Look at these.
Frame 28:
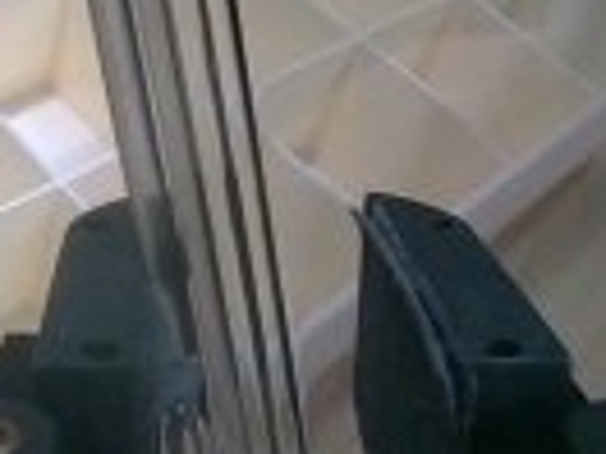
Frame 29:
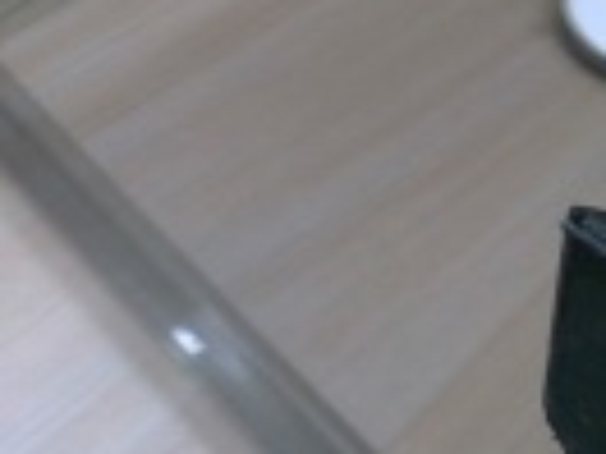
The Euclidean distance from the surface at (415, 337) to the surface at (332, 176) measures 3.9 cm.
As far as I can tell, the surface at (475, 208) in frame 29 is 21.6 cm from the camera.
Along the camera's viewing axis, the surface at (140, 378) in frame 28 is 7.7 cm out.
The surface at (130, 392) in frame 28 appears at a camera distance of 7.5 cm.
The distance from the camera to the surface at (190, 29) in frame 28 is 7.9 cm.
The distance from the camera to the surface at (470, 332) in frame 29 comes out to 19.8 cm.
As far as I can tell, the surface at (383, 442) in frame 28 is 9.8 cm from the camera.
